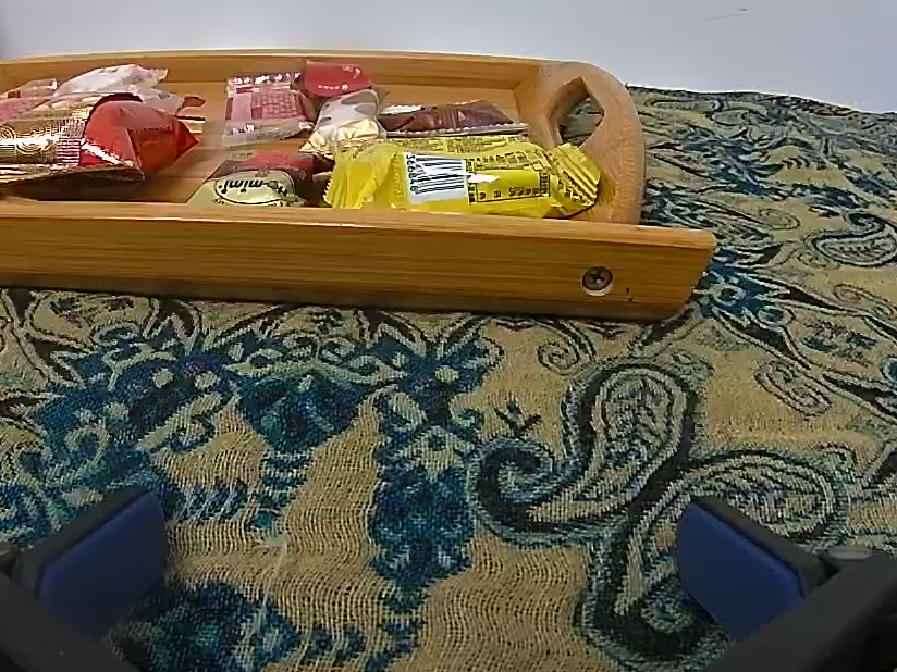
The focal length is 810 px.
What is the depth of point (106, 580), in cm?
10.5
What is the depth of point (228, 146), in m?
0.32
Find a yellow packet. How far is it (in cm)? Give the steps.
Position in the image: (511, 176)
Edge pixels: (335, 166), (600, 180)
Apparent size = √((600 − 335)² + (180 − 166)²) = 265 px
Real size ≈ 8.1 cm
Depth = focal length × real size / apparent size = 810 × 8.1 / 265 = 24.8 cm
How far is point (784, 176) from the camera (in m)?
0.35
